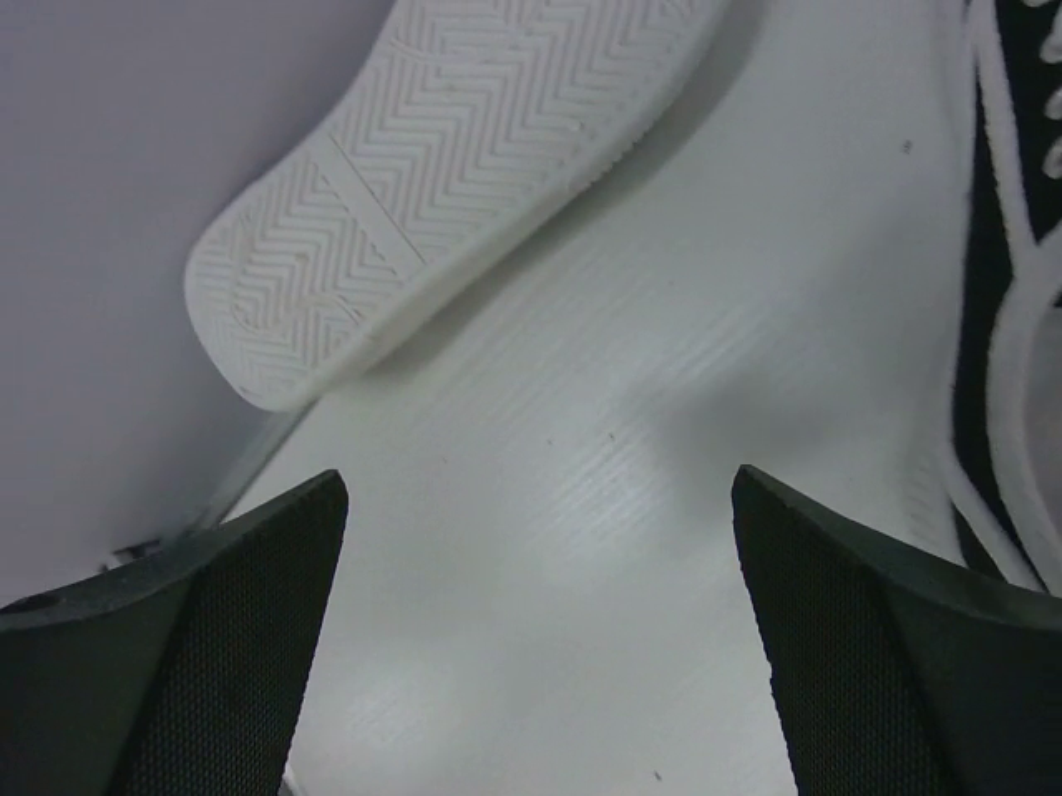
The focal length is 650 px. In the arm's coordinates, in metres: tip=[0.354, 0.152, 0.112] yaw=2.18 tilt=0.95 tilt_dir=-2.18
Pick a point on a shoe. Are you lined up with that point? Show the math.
Shoe: pixel (485, 111)
Spot straight below the gripper: (657, 447)
Gap right in the picture ~ -0.041 m
Gap up in the picture ~ 0.111 m
Picture right, in the arm's axes = (cos(yaw), sin(yaw)) = (cos(2.18), sin(2.18)) = (-0.572, 0.820)
Picture up, in the arm's axes = (-sin(yaw), cos(yaw)) = (-0.820, -0.572)
Move = gap right * picture right + gap up * picture up = -0.041 * (-0.572, 0.820) + 0.111 * (-0.820, -0.572) = (-0.068, -0.097) m
Target = tip + move = (0.354, 0.152) + (-0.068, -0.097) = (0.286, 0.055) m
Distance to move = sqrt((-0.068)**2 + (-0.097)**2) = 0.118 m
Lined up (within 0.02 m)? 0.118 >= 0.02, so no
